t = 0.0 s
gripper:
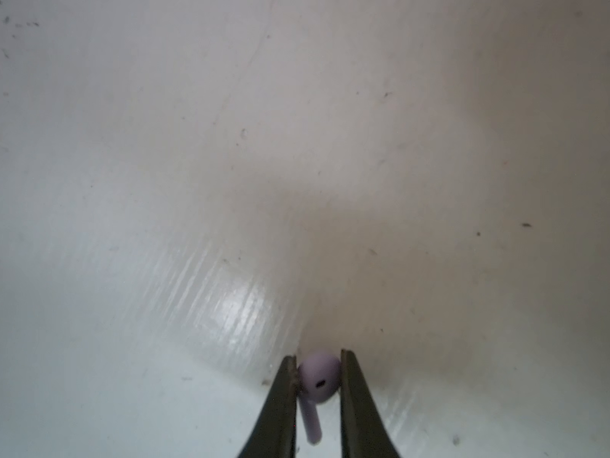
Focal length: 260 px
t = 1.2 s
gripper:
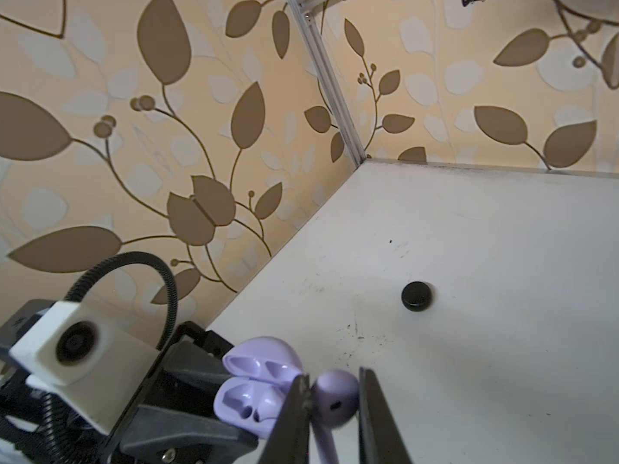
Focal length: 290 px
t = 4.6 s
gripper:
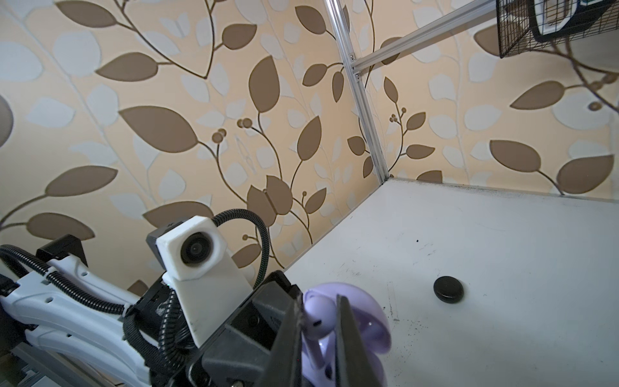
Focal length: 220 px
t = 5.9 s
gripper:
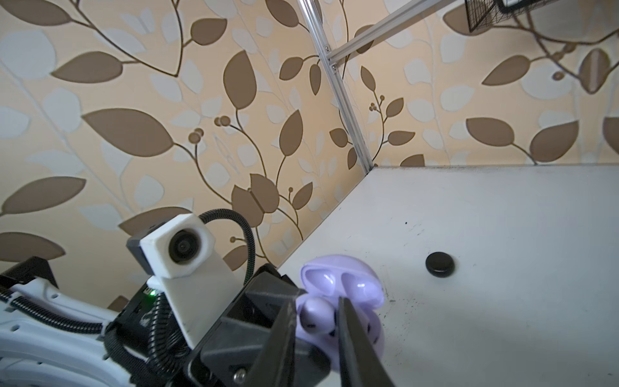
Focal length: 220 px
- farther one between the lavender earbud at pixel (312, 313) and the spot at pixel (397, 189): The spot at pixel (397, 189)
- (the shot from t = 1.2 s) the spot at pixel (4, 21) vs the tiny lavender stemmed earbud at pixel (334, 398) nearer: The tiny lavender stemmed earbud at pixel (334, 398)
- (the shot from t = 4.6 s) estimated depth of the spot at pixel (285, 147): 69.7 cm
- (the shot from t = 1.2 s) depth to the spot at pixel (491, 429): 31.8 cm
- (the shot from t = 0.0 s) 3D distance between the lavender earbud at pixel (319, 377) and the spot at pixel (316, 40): 11.0 cm
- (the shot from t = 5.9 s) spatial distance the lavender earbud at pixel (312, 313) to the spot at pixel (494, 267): 41.6 cm
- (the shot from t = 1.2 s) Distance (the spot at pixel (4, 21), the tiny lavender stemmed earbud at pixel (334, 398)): 69.1 cm
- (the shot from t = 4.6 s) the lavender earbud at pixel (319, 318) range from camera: 9.3 cm
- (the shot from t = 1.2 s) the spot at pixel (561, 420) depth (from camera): 29.3 cm
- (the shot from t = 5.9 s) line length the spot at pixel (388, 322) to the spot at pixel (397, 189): 39.7 cm
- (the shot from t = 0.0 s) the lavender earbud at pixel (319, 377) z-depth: 9.0 cm
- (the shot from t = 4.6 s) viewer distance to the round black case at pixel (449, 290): 40.1 cm
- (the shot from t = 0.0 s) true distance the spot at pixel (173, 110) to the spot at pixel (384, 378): 12.7 cm
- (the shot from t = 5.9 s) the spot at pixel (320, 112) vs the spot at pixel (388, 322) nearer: The spot at pixel (388, 322)
